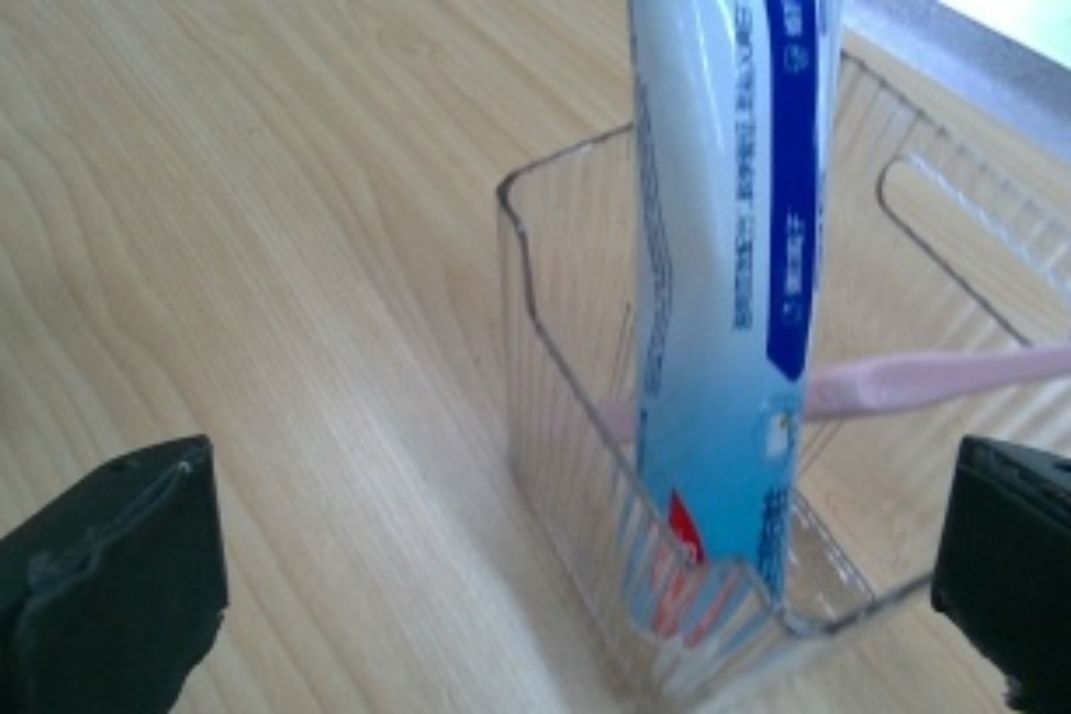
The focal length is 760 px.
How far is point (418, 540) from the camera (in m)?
0.230
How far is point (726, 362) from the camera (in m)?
0.155
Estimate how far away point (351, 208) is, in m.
0.307
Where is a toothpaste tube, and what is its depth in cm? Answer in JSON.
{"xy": [736, 57], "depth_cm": 14.0}
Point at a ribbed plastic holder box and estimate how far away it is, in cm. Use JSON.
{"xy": [988, 260], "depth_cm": 30.1}
